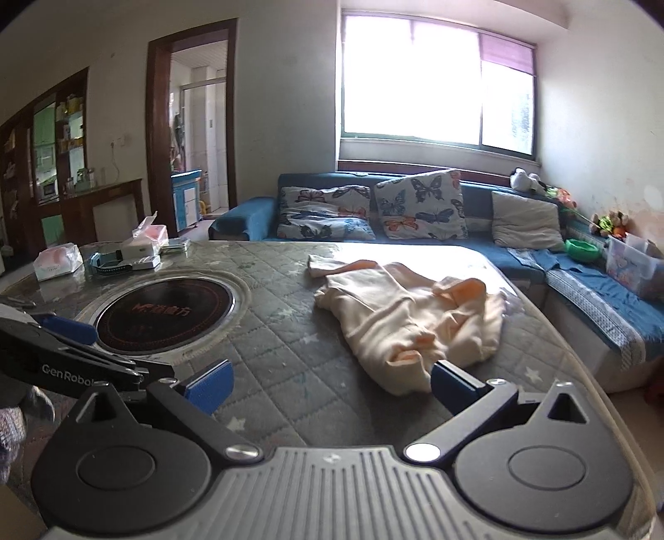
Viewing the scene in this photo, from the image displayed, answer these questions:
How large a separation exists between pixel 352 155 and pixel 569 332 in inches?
91.72

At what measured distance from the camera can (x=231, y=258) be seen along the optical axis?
64.8 centimetres

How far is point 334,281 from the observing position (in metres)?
0.487

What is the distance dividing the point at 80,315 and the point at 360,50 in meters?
3.217

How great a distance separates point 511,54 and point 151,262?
145.67 inches

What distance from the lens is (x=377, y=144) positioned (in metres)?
2.671

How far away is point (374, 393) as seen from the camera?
0.979ft

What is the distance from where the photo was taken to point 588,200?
1884 mm

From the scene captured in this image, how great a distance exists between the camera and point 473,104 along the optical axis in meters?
2.538

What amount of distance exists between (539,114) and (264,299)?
3.584 meters

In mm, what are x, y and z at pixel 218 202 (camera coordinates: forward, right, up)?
(4650, -1892, 1411)

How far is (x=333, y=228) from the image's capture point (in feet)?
6.134

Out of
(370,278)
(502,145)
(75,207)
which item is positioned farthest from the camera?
(502,145)

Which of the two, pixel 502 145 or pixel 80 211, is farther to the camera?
pixel 502 145

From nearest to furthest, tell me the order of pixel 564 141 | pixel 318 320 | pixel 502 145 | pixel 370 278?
pixel 318 320, pixel 370 278, pixel 564 141, pixel 502 145

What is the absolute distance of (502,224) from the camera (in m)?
2.029

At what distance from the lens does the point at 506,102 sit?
2.475 meters

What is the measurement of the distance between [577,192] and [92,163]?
4704 mm

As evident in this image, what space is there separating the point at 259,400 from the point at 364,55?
3.261 metres

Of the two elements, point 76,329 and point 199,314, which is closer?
point 76,329

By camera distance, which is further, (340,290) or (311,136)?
(311,136)

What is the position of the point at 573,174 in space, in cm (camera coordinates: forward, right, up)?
(203.8, 217.1, 104.5)

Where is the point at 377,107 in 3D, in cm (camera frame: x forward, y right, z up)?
(266.6, 42.4, 180.1)
